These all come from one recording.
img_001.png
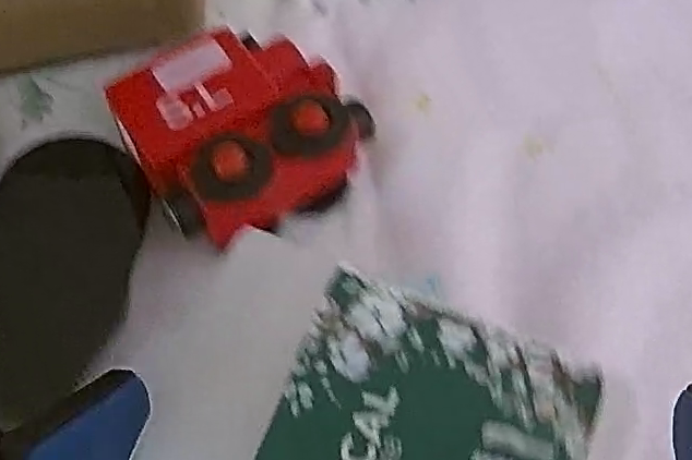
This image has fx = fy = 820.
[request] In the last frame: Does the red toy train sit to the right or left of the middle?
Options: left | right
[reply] left
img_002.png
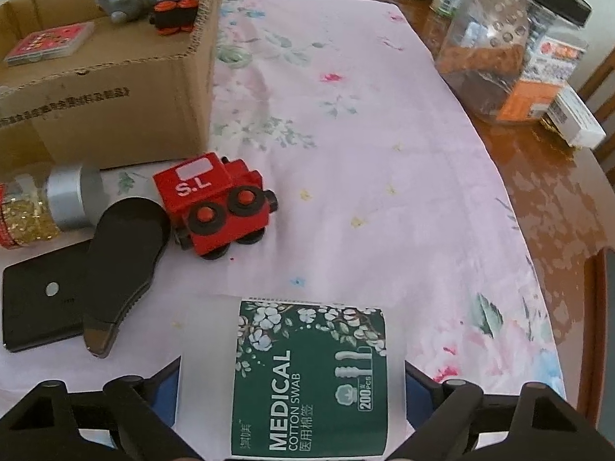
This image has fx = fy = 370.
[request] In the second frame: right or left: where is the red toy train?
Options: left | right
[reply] left
